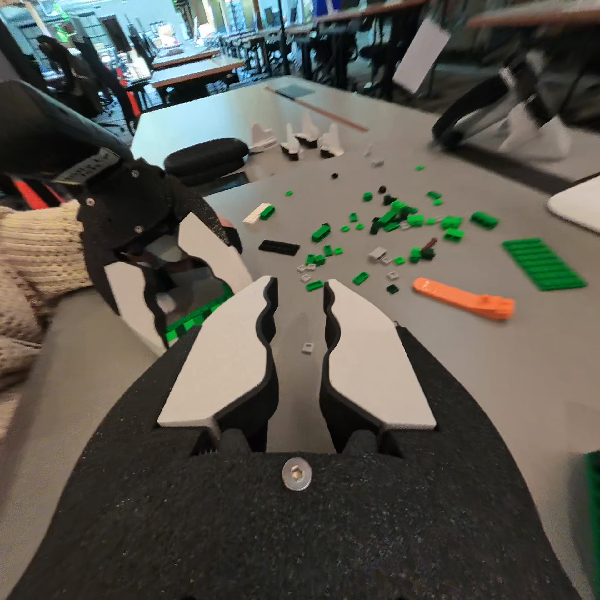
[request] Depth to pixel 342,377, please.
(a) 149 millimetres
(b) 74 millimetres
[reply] (b)
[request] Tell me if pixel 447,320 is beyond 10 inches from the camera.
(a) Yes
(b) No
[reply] (b)
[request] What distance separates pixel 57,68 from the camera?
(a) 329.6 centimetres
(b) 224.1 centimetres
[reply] (a)
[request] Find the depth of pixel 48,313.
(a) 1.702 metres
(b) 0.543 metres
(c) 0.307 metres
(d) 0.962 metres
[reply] (c)
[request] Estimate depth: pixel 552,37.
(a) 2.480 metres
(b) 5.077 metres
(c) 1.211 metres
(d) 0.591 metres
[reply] (c)
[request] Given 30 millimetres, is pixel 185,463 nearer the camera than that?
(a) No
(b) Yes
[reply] (a)
